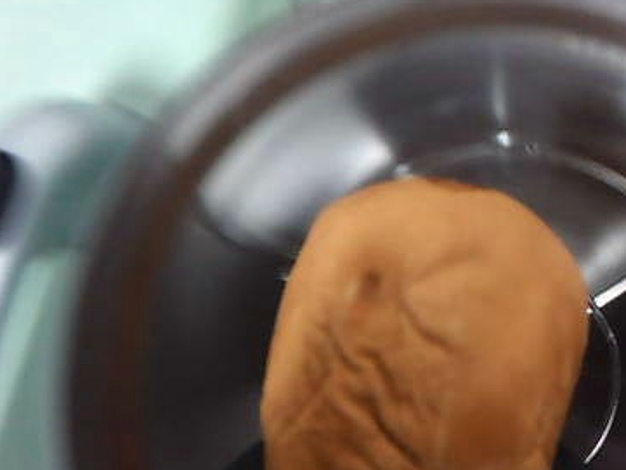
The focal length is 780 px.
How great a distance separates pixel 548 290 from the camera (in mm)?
105

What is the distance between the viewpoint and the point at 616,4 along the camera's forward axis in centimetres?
12.5

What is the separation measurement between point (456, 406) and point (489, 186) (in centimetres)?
6.4

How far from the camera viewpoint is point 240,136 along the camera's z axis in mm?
150

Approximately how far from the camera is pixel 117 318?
0.501ft

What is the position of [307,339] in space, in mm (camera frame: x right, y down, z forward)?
(-1, 14, 105)

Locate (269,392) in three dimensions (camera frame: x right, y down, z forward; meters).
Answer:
(-0.006, 0.022, 0.108)

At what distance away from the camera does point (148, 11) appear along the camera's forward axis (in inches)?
8.46

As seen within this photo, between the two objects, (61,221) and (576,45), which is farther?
(61,221)

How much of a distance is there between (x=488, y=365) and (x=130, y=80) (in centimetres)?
14.4

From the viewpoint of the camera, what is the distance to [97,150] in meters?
0.188

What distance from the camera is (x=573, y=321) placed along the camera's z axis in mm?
106

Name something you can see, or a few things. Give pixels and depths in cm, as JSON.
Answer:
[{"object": "potato", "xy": [417, 437], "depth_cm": 10.0}]

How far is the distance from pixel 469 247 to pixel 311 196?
56 millimetres

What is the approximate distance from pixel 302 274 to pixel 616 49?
0.214 feet

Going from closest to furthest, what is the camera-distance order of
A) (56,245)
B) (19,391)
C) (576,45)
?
(576,45) → (56,245) → (19,391)

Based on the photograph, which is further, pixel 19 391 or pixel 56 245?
pixel 19 391

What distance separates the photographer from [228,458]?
156mm
